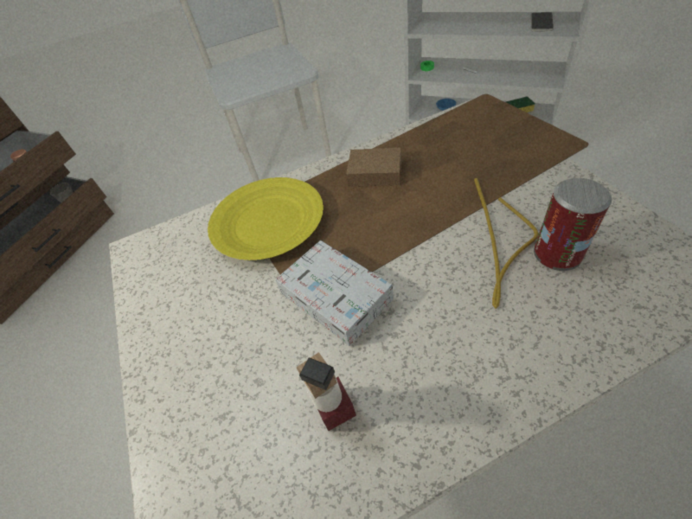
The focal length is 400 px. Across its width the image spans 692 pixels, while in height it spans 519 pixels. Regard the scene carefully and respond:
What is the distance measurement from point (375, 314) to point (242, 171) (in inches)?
67.62

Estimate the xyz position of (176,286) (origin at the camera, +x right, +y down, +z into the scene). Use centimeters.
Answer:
(-27.9, 4.5, 65.3)

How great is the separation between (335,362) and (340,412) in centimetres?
8.6

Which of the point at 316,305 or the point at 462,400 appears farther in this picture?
the point at 316,305

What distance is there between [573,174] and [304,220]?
0.48 meters

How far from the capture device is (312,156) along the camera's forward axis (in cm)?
208.7

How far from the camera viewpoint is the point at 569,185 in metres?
0.51

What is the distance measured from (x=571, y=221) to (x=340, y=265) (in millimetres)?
309

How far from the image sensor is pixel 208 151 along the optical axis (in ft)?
7.37

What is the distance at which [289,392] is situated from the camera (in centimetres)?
51.1

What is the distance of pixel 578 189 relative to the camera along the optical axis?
0.51 m

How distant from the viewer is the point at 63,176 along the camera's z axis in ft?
5.92

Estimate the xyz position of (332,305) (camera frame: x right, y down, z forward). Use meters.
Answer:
(-0.018, 0.063, 0.541)

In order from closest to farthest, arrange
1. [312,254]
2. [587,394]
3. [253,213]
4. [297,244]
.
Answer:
[587,394] < [312,254] < [297,244] < [253,213]

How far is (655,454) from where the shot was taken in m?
1.03

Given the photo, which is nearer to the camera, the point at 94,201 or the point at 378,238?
the point at 378,238

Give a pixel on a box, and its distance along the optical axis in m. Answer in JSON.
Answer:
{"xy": [374, 167], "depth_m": 0.734}

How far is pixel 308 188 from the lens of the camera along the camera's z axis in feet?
2.42

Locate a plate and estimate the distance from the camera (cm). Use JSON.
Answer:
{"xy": [265, 218], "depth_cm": 72.3}
